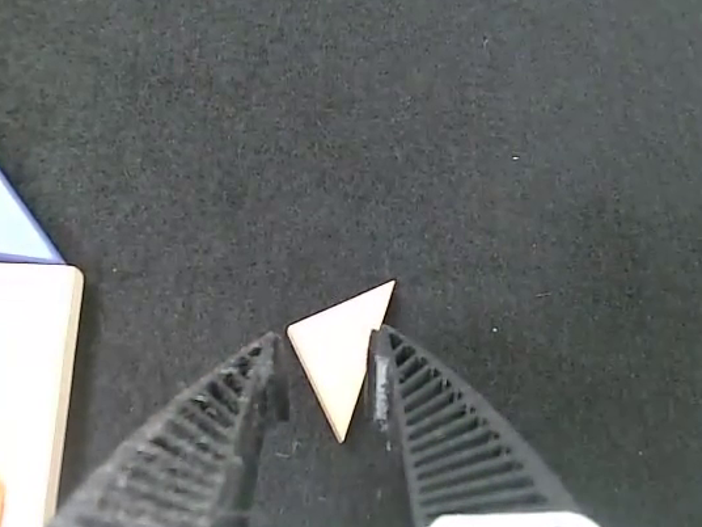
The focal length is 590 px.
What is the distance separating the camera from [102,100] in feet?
0.61

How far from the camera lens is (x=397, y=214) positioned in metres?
0.19

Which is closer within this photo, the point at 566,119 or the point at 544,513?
the point at 544,513

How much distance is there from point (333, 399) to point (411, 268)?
48 millimetres

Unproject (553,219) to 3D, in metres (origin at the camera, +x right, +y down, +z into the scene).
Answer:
(0.066, -0.014, 0.196)

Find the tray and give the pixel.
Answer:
(63, 387)

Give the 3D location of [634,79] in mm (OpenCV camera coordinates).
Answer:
(102, -66, 220)

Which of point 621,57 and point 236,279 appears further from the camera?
point 621,57

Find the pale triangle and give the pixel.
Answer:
(345, 349)

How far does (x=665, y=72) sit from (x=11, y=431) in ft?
0.80

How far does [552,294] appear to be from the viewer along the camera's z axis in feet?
0.61

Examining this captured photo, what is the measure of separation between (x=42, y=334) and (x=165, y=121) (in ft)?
0.25

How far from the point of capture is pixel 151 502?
0.272 ft

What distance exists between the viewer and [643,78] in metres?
0.22

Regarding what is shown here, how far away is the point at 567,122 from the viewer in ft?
0.69

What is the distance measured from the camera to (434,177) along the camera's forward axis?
0.20m

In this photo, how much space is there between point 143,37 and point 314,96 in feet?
0.20

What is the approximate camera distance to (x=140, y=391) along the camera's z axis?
0.16 metres

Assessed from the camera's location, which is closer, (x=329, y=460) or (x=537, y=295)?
(x=329, y=460)
